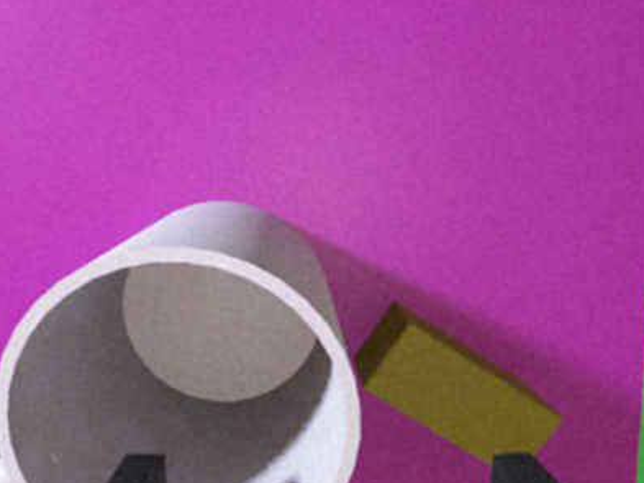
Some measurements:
If I'm looking through this camera, how far away is the mug at [181, 385]? -> 187 mm
How far is the block at [451, 387] from the mug at [181, 385]? -> 98 mm
What's the distance to the surface at [438, 380] from the camera position? -> 170 mm
Let me know whether the surface at [20, 23] is farther from the camera than 400 mm. (yes/no) -> no
How far does the block at [451, 387] lie from the point of view of this shot? -> 171 mm
